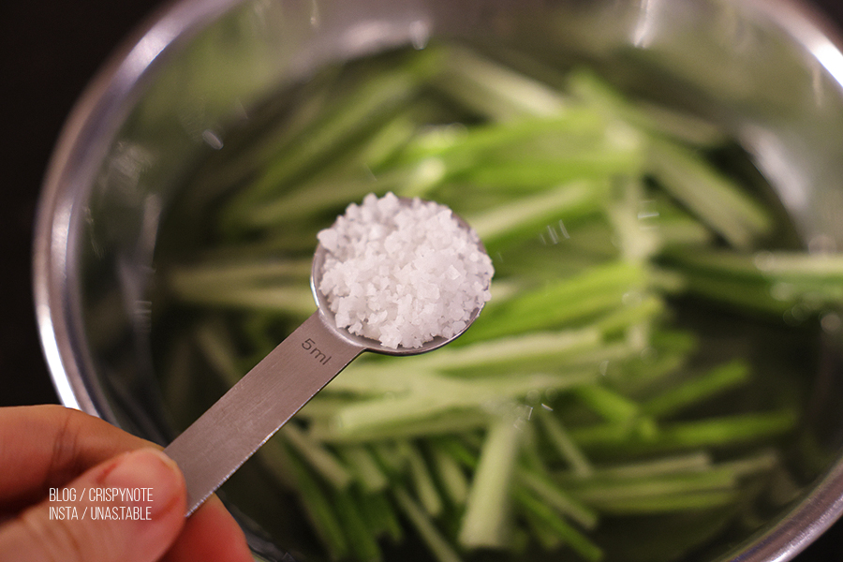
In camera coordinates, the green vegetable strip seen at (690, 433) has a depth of 16.7 centimetres.
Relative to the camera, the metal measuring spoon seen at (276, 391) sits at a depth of 11.7 centimetres.
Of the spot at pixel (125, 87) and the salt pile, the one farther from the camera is the spot at pixel (125, 87).
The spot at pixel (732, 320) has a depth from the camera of 18.9 centimetres.
